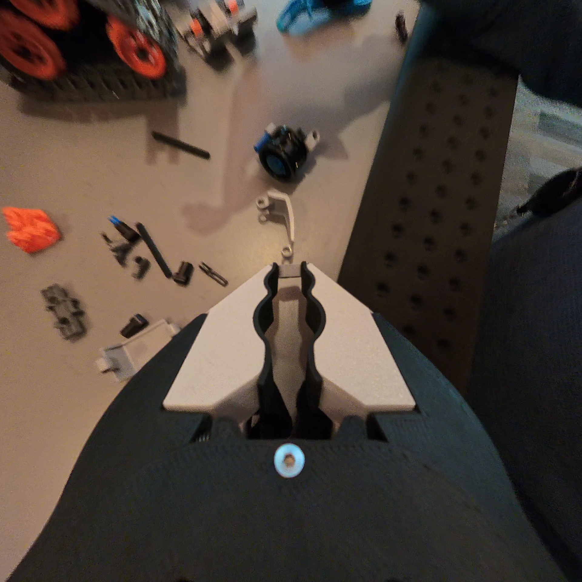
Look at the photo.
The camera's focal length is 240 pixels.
Input: In terms of depth, which comes first from the camera: the spot at pixel <209, 53> or the spot at pixel <424, 187>?
Output: The spot at pixel <424, 187> is nearer the lens.
Input: From this vantage point, how far off is the spot at pixel <456, 295>?
Output: 6.4in, roughly.
Input: How far is the spot at pixel <73, 407> from where the picture was taken?
Output: I'd estimate 6.1in.
Input: Can you tell how far the spot at pixel <293, 102> is from the camera?
Output: Around 8.2in.
Input: Distance of the spot at pixel <129, 118> from camera < 4in? True or false?
Output: false
Input: Next, the distance between the spot at pixel <73, 407> and the spot at pixel <129, 118>.
Output: Estimated: 8.6in.
Input: Need depth of the spot at pixel <417, 321> from the camera.
Output: The camera is 6.2in from the spot at pixel <417, 321>.
